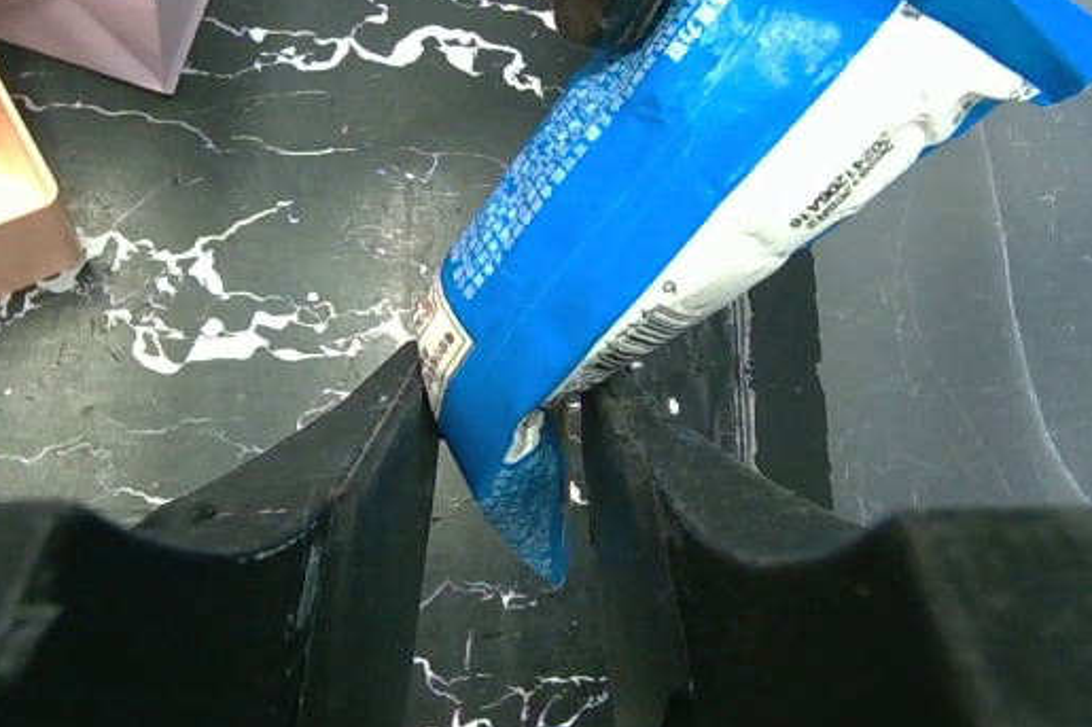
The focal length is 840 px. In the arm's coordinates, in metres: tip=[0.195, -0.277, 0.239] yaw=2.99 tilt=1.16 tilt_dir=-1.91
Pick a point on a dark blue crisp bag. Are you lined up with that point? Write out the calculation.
Dark blue crisp bag: pixel (842, 30)
Going straight down, the gripper lands at: (508, 369)
Error right in the image: about 0.011 m
Error up in the image: about 0.032 m
Image right, in the arm's axes = (cos(yaw), sin(yaw)) = (cos(2.99), sin(2.99)) = (-0.989, 0.151)
Image up, in the arm's axes = (-sin(yaw), cos(yaw)) = (-0.151, -0.989)
Move = error right * image right + error up * image up = 0.011 * (-0.989, 0.151) + 0.032 * (-0.151, -0.989) = (-0.016, -0.030) m
Target = tip + move = (0.195, -0.277) + (-0.016, -0.030) = (0.179, -0.307) m
Length of the move = sqrt((-0.016)^2 + (-0.030)^2) = 0.034 m
Lined up (within 0.02 m)? 0.034 >= 0.02, so no
